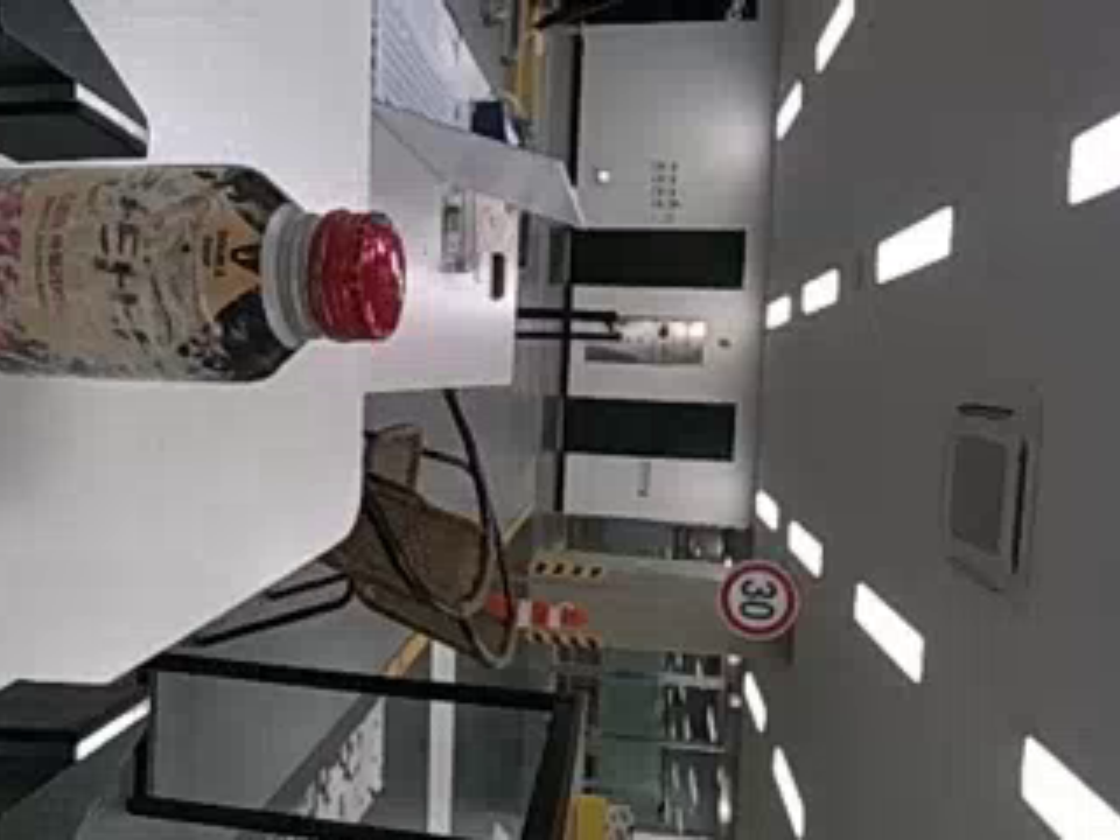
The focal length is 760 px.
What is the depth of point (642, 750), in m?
9.022
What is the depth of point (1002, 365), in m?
3.502
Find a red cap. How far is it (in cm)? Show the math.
Position in the image: (355, 271)
Edges: (357, 215), (357, 337)
Span in pixels = 337 - 215 = 122 px
Physical span: about 3.4 cm
Depth = focal length * physical span / span in pixels = 760 * 3.4 / 122 = 21.2 cm
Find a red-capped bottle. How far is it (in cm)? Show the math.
Position in the image: (138, 271)
Edges: (166, 166), (166, 379)
Span in pixels = 379 - 166 = 213 px
Physical span: about 6.0 cm
Depth = focal length * physical span / span in pixels = 760 * 6.0 / 213 = 21.4 cm
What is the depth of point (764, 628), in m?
4.321
